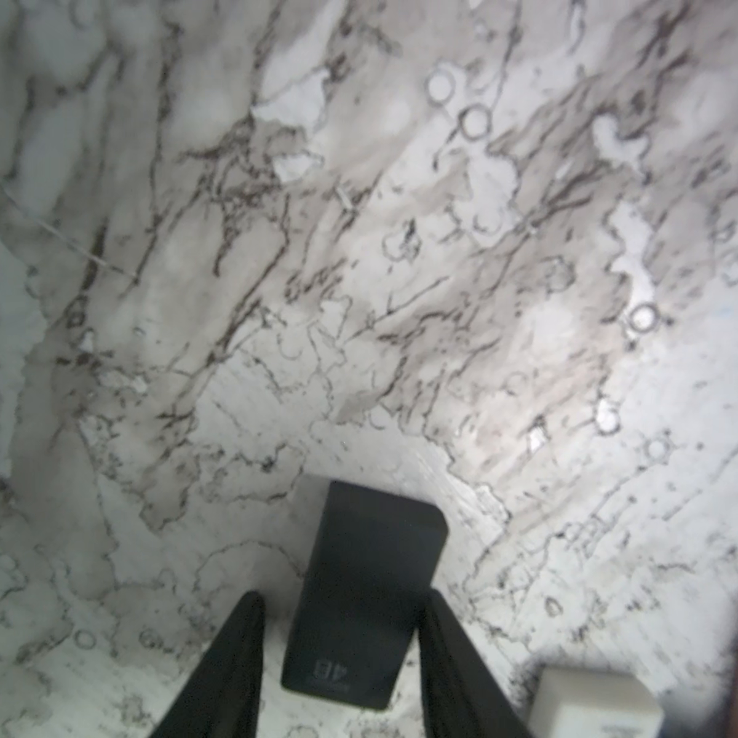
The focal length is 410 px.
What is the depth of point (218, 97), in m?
0.067
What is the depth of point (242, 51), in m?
0.066
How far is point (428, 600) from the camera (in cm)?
8.7
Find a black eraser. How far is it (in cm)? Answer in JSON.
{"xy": [384, 534], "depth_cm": 7.9}
